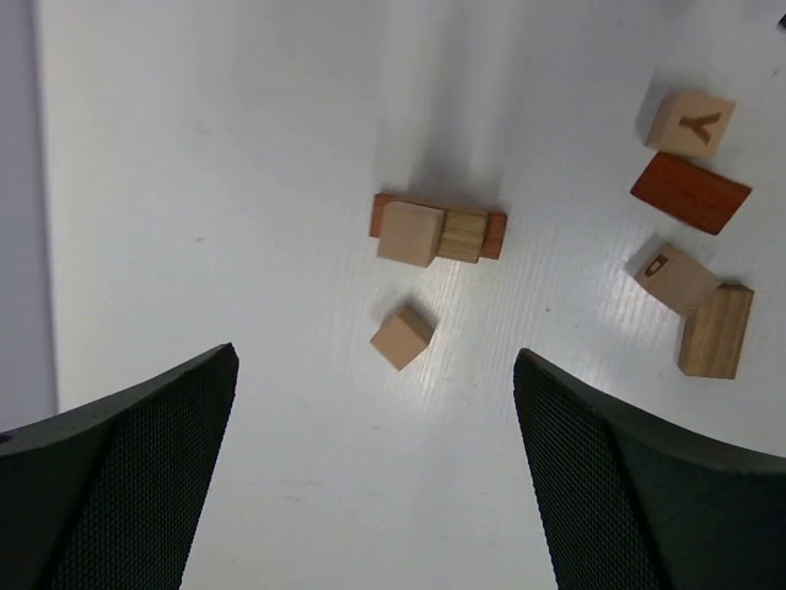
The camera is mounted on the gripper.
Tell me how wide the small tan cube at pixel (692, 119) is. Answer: 3.7 cm
